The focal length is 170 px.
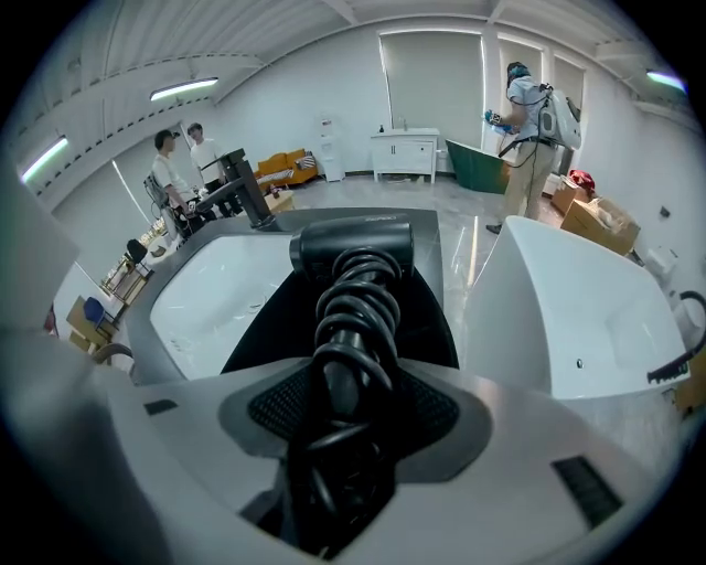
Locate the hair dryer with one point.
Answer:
(350,249)

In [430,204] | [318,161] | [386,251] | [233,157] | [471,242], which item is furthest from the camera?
[318,161]

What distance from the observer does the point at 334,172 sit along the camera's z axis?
2.923 metres

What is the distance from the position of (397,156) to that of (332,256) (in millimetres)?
2880

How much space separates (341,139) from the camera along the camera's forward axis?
2618mm

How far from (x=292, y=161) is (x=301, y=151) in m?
0.274

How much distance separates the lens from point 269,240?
33.3 centimetres

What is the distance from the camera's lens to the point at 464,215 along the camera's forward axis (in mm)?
1618

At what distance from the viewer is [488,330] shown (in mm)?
603

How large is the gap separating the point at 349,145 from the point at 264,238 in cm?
338.0

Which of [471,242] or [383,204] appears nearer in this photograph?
[471,242]

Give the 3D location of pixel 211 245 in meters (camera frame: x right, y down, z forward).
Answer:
(-0.433, -0.099, 0.411)

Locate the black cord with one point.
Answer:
[360,310]

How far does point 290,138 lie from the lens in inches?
108.90

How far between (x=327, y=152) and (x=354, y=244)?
3.473m

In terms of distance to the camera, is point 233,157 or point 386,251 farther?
point 233,157

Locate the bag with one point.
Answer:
[581, 179]

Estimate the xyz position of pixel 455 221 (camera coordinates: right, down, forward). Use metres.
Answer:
(1.093, -0.606, 1.566)

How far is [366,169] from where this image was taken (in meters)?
2.941

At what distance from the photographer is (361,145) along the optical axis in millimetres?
2622
